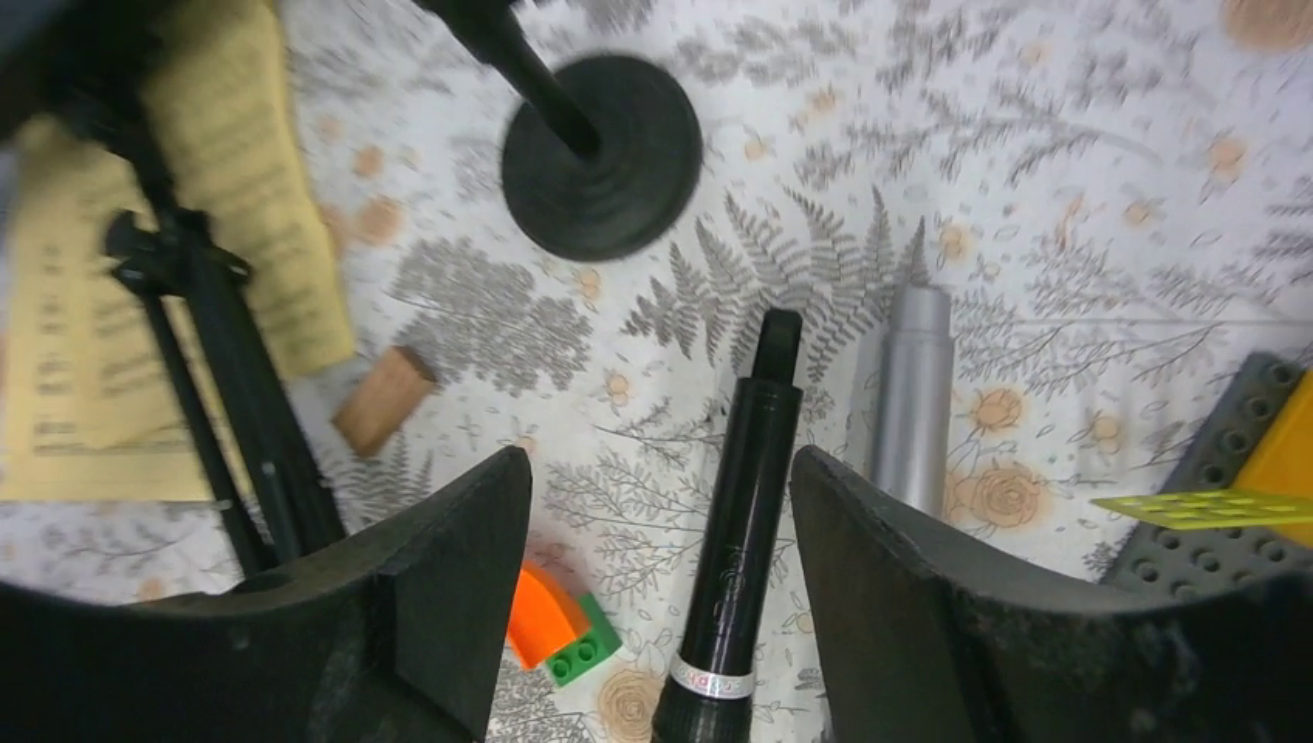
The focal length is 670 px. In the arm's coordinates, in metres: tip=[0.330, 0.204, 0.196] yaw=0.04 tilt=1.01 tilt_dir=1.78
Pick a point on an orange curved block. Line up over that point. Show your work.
Orange curved block: pixel (548, 623)
Spot straight below the gripper: (753, 458)
Gap right in the picture ~ -0.097 m
Gap up in the picture ~ -0.076 m
Picture right, in the arm's axes = (cos(yaw), sin(yaw)) = (cos(0.04), sin(0.04)) = (0.999, 0.040)
Picture up, in the arm's axes = (-sin(yaw), cos(yaw)) = (-0.040, 0.999)
Move = gap right * picture right + gap up * picture up = -0.097 * (0.999, 0.040) + (-0.076) * (-0.040, 0.999) = (-0.094, -0.080) m
New position = tip + move = (0.330, 0.204) + (-0.094, -0.080) = (0.236, 0.124) m
Length of the move = sqrt((-0.094)**2 + (-0.080)**2) = 0.123 m
Lined up to begin with (within 0.02 m)? 0.123 >= 0.02, so no
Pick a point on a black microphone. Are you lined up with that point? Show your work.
Black microphone: pixel (703, 708)
Spot straight below the gripper: (753, 458)
Gap right in the picture ~ -0.023 m
Gap up in the picture ~ -0.106 m
Picture right, in the arm's axes = (cos(yaw), sin(yaw)) = (cos(0.04), sin(0.04)) = (0.999, 0.040)
Picture up, in the arm's axes = (-sin(yaw), cos(yaw)) = (-0.040, 0.999)
Move = gap right * picture right + gap up * picture up = -0.023 * (0.999, 0.040) + (-0.106) * (-0.040, 0.999) = (-0.019, -0.107) m
New position = tip + move = (0.330, 0.204) + (-0.019, -0.107) = (0.311, 0.097) m
Length of the move = sqrt((-0.019)**2 + (-0.107)**2) = 0.109 m
Lined up (within 0.02 m)? 0.109 >= 0.02, so no
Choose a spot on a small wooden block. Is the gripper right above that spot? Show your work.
Small wooden block: pixel (394, 387)
Spot straight below the gripper: (753, 458)
Gap right in the picture ~ -0.200 m
Gap up in the picture ~ 0.038 m
Picture right, in the arm's axes = (cos(yaw), sin(yaw)) = (cos(0.04), sin(0.04)) = (0.999, 0.040)
Picture up, in the arm's axes = (-sin(yaw), cos(yaw)) = (-0.040, 0.999)
Move = gap right * picture right + gap up * picture up = -0.200 * (0.999, 0.040) + 0.038 * (-0.040, 0.999) = (-0.201, 0.030) m
New position = tip + move = (0.330, 0.204) + (-0.201, 0.030) = (0.129, 0.234) m
Length of the move = sqrt((-0.201)**2 + 0.030**2) = 0.203 m
Lined up (within 0.02 m)? 0.203 >= 0.02, so no
